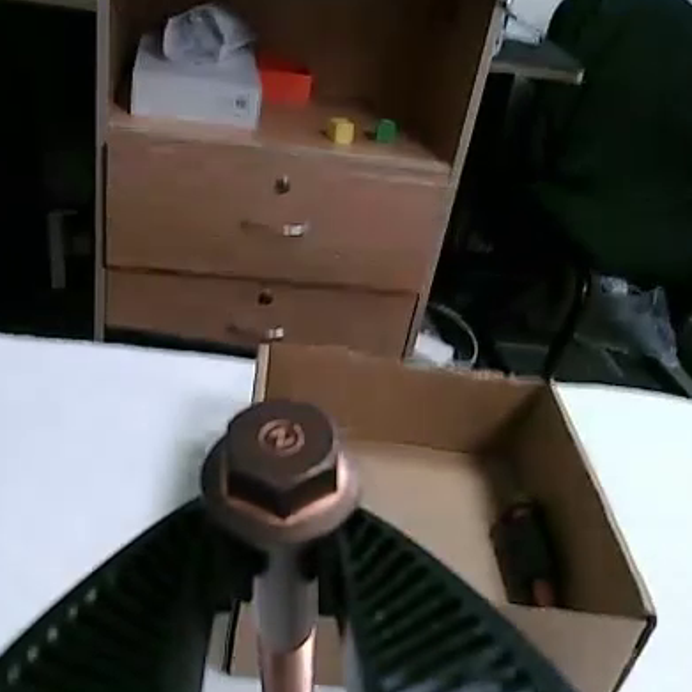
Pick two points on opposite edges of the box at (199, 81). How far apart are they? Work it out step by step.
True size ≈ 20.1 cm
Endpoints: (133, 73), (258, 88)
Size in pixels = √((258 - 133)² + (88 - 73)²) = 126 px
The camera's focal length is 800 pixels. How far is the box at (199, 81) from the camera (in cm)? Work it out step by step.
Distance = focal length · true size / size in pixels = 800 · 20.1 / 126 = 127.6 cm
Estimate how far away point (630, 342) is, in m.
2.212
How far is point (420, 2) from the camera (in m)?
1.466
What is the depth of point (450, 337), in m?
2.051
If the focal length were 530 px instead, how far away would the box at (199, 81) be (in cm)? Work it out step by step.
Distance = focal length · true size / size in pixels = 530 · 20.1 / 126 = 84.5 cm
